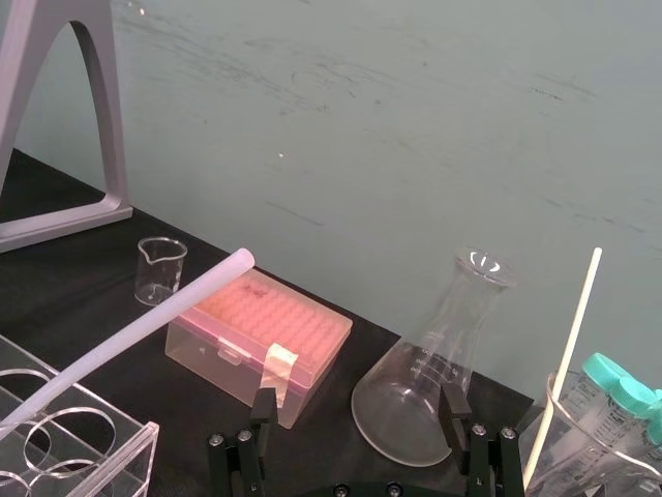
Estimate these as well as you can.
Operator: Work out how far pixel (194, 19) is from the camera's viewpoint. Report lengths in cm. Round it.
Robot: 66 cm
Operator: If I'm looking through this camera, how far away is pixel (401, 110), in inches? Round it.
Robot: 24 in
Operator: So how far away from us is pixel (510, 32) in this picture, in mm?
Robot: 529 mm
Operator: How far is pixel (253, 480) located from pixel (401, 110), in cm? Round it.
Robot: 56 cm
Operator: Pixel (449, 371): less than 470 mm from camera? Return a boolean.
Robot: true
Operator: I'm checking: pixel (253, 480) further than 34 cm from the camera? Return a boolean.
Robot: false
